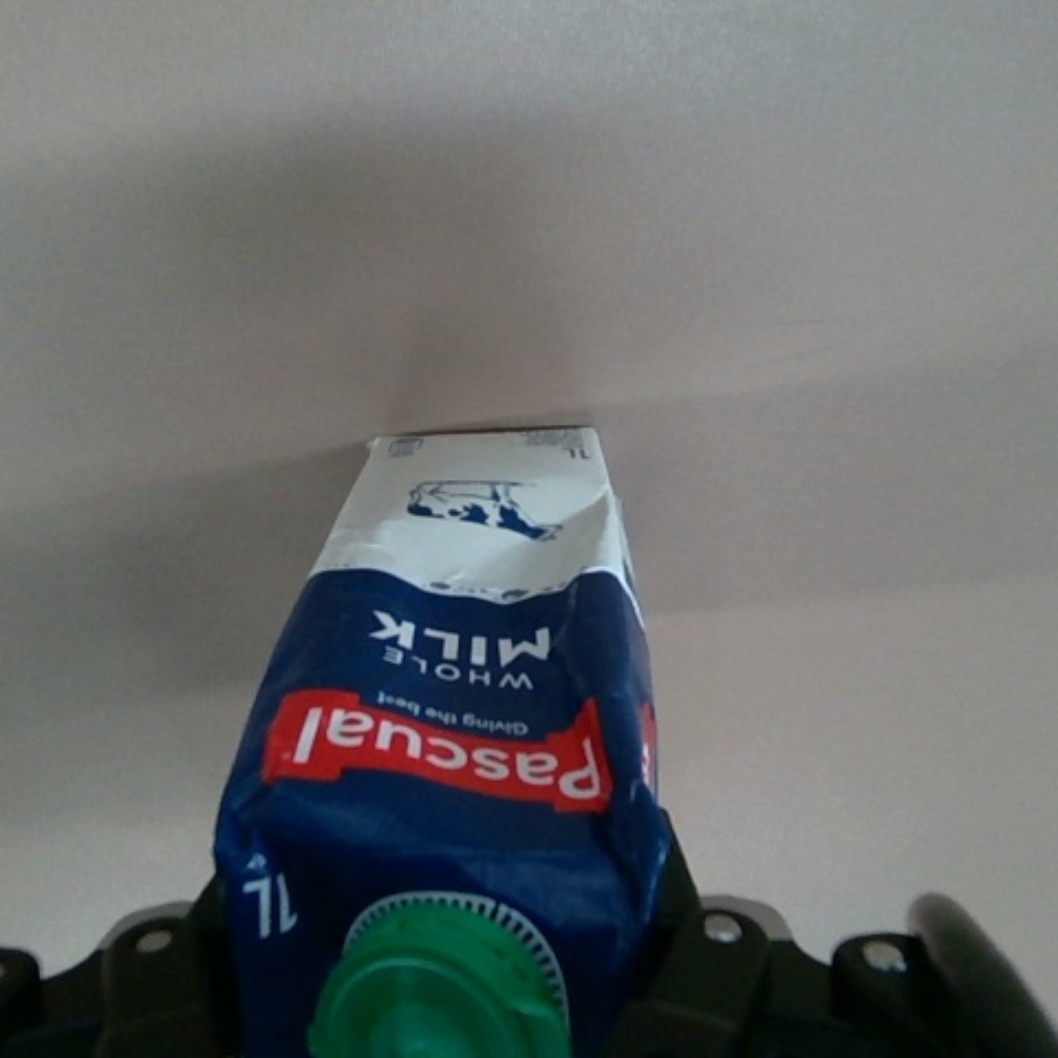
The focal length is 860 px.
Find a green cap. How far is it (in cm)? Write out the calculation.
Location: (435, 981)
Edge pixels: (329, 980), (545, 980)
Span in the image = 545 − 329 = 216 px
Real span ≈ 2.7 cm
Depth = focal length × real span ÷ span in the image = 860 × 2.7 ÷ 216 = 10.8 cm
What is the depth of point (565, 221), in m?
0.25
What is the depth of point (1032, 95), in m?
0.23
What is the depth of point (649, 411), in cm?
27.4
